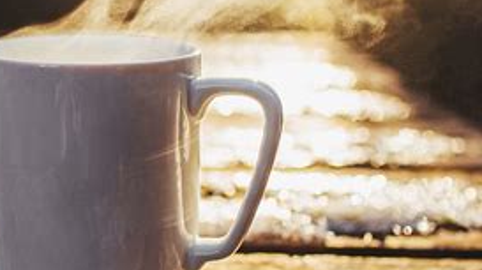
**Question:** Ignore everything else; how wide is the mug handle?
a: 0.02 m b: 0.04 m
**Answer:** b

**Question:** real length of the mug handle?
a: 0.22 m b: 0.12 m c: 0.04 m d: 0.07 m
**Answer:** d

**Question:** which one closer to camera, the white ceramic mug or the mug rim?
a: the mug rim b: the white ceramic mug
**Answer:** b

